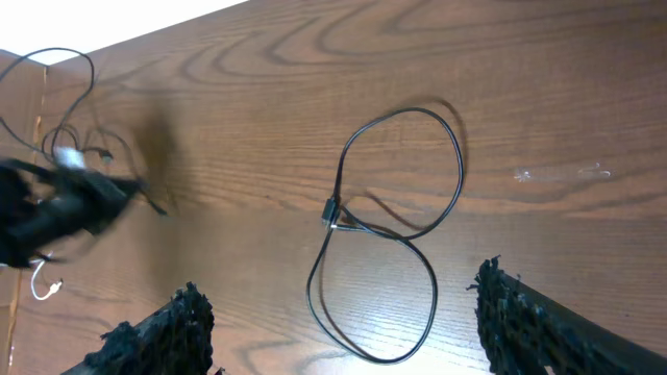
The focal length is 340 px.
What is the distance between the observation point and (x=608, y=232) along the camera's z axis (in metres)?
0.33

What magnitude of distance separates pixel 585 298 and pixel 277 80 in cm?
47.1

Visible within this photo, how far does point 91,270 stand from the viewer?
0.70 m

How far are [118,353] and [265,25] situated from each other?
22.27 inches

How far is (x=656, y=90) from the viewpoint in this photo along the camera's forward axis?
0.32 metres

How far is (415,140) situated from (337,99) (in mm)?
127

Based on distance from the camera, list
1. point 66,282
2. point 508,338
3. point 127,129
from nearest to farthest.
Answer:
1. point 508,338
2. point 127,129
3. point 66,282

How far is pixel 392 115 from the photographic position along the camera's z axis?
0.43 meters

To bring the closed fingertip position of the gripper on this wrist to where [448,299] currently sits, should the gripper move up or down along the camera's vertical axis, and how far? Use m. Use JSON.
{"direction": "down", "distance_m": 0.095}

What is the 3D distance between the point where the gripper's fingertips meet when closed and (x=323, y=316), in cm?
38.3

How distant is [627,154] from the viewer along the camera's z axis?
324 millimetres

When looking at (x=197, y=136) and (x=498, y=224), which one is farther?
(x=197, y=136)

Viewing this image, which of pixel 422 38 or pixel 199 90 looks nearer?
pixel 422 38

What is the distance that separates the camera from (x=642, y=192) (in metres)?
0.32

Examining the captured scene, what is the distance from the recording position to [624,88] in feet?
1.08

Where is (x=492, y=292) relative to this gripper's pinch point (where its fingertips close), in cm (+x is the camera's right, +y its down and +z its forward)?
(4.0, -0.9, -1.2)

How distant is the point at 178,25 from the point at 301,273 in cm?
52.4

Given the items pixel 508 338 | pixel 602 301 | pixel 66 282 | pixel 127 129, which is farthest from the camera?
pixel 66 282

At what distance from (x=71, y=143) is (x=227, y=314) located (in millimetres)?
587

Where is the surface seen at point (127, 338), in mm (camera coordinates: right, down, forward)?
(-40, 30, 67)

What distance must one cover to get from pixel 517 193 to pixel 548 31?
0.588 feet

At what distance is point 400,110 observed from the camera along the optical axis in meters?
0.43

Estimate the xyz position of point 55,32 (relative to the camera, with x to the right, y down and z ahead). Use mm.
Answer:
(-574, -321, 702)

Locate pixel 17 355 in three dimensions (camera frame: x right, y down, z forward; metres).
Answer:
(-0.735, 0.400, 0.791)

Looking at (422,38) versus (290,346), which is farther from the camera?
(290,346)

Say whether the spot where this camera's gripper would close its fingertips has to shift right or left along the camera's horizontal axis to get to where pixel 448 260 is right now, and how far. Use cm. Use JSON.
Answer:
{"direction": "right", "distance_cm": 13.6}

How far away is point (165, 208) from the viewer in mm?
610
